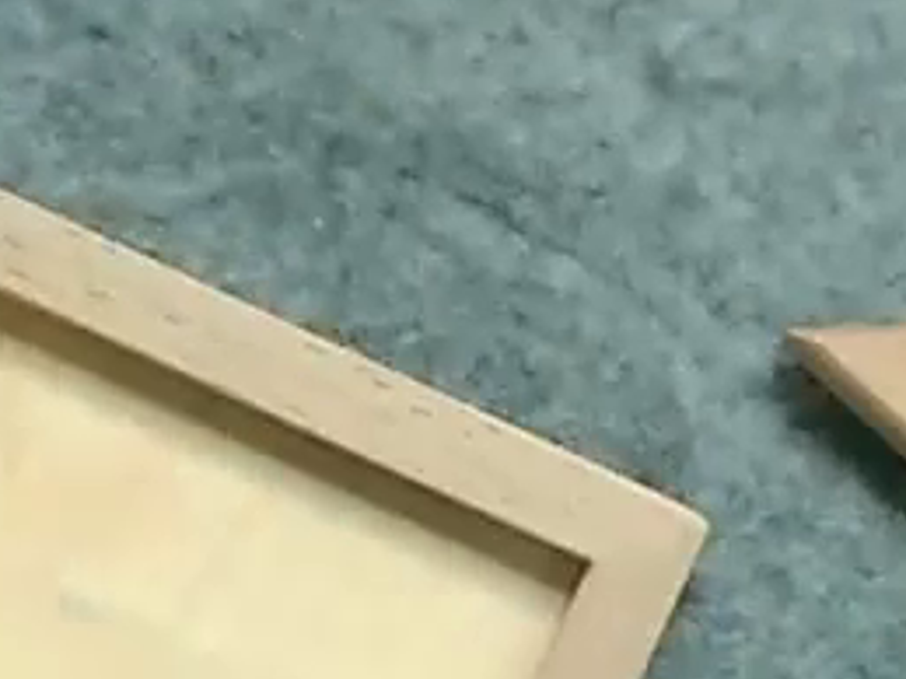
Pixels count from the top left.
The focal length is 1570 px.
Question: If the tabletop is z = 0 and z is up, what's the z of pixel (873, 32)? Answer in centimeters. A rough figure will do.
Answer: 0

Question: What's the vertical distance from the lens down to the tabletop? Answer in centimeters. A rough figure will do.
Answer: 18

